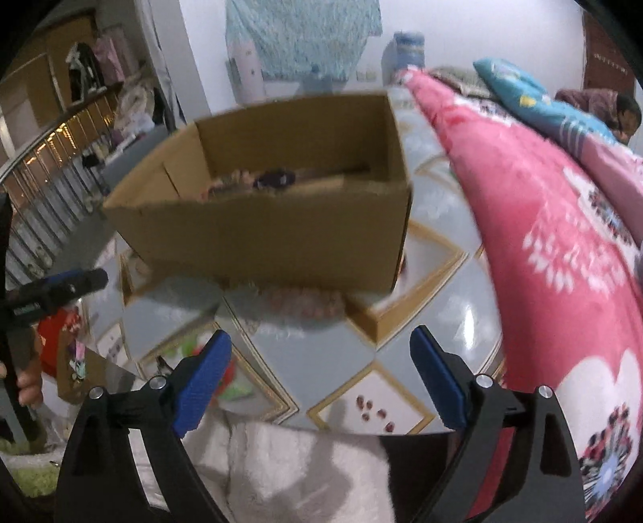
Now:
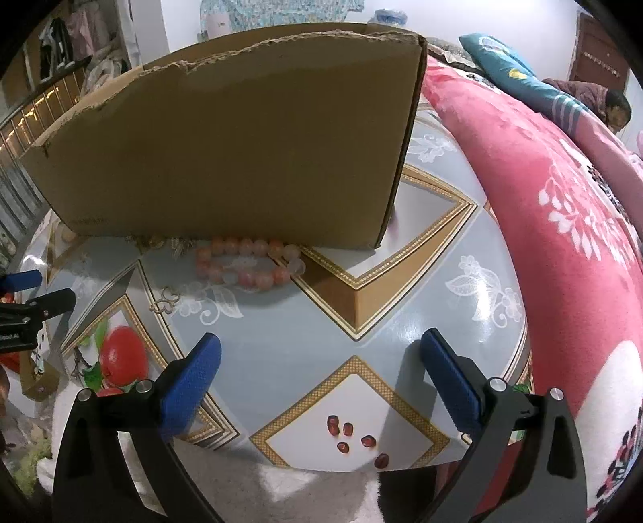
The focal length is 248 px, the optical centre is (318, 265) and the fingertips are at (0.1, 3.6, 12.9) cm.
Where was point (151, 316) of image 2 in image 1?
[239, 336]
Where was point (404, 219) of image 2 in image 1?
[412, 268]
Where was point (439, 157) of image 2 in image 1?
[444, 213]
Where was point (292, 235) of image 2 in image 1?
[335, 285]
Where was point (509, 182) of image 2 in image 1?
[500, 228]
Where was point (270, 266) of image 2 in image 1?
[322, 304]
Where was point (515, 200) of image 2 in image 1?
[503, 244]
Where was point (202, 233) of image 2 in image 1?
[274, 281]
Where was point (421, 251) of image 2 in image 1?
[422, 291]
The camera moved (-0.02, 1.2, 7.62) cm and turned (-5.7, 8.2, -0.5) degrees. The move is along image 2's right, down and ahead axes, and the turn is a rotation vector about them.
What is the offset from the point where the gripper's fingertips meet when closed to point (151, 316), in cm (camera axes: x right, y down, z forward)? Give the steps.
In image 1: (239, 336)
Lens distortion: too large to triangulate
Depth by eye ≈ 12.1 cm
Right of the camera ≈ -10.0 cm
Down from the camera ≈ 3.0 cm
Offset = (right, down, depth) - fingertips = (-10.0, 3.0, 12.1) - (0.1, 3.6, 12.9) = (-10.1, -0.6, -0.8) cm
Would the fingertips close on that exact spot? no
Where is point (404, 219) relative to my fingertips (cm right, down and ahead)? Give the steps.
In image 1: (412, 268)
Lens distortion: small
Without the rotation = (412, 268) rotated by (5.7, -8.2, 0.5) degrees = (374, 244)
Shift in x = 374 - 404 = -30 px
Pixels from centre = 374 - 318 = 56 px
Depth = (focal length × move right - pixels from centre × move ahead) / shift = (248 × (-0.02) - 56 × 7.62) / (-30) = (-4.96 - 426.72) / (-30) = -431.68 / (-30) = 14.4 cm
Right of the camera ≈ 5.3 cm
Down from the camera ≈ -2.9 cm
Offset = (right, down, depth) - fingertips = (5.3, -2.9, 14.4) - (0.1, 3.6, 12.9) = (5.2, -6.5, 1.5) cm
Would the fingertips close on that exact spot? no
